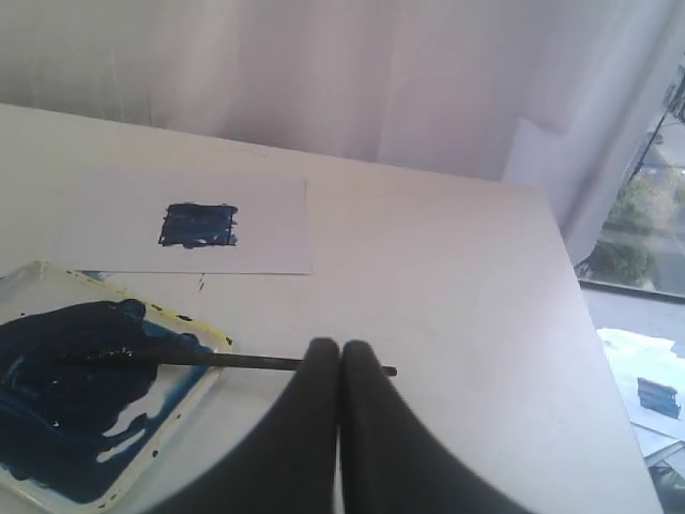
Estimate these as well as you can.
Operator: Please verify whether the lens is less than 440 millimetres from the surface at (438, 215). Write 1 for yes and 0 for no.
Robot: 0
Operator: which one closer to camera, the surface at (54, 487) or the surface at (48, 344)?
Robot: the surface at (54, 487)
Operator: Is it the surface at (595, 388) or the surface at (58, 71) that's closer to the camera?
Robot: the surface at (595, 388)
Operator: Which is at less depth: the surface at (48, 258) or the surface at (382, 61)?
Robot: the surface at (48, 258)
